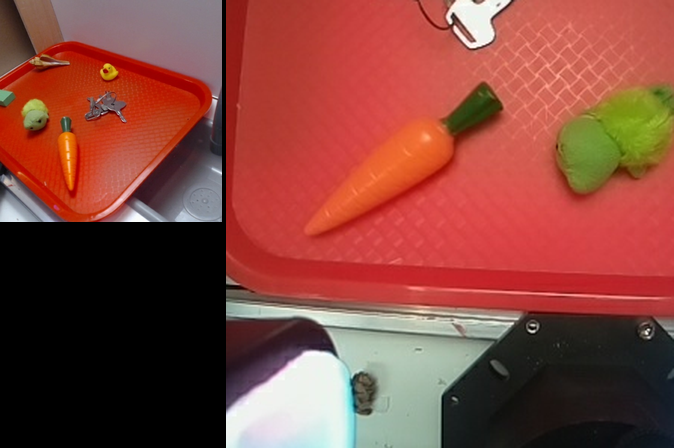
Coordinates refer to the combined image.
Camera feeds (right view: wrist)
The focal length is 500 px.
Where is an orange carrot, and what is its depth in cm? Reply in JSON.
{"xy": [398, 159], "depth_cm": 25.6}
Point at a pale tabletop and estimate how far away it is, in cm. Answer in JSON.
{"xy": [406, 362], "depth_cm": 27.0}
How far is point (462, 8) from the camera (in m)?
0.28
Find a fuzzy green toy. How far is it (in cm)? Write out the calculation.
Pixel: (617, 135)
Edges: (603, 103), (644, 172)
Apparent span = sqrt((644 - 603)^2 + (172 - 103)^2) = 80 px
Actual span: about 4.2 cm
Depth = focal length * actual span / apparent span = 500 * 4.2 / 80 = 26.2 cm
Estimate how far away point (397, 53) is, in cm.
28.3
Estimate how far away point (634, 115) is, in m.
0.25
